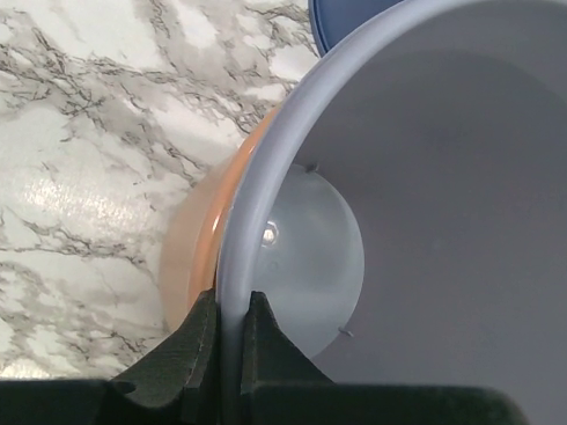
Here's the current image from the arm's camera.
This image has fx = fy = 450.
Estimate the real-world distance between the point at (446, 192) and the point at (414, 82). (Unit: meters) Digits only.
0.078
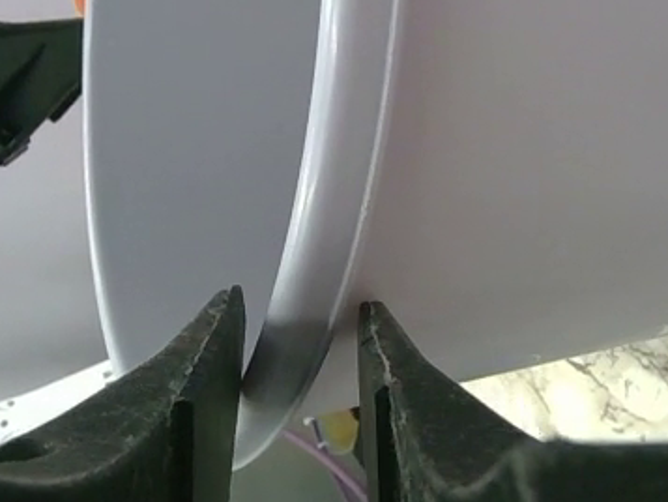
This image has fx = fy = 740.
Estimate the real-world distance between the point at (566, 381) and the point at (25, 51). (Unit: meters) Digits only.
0.346
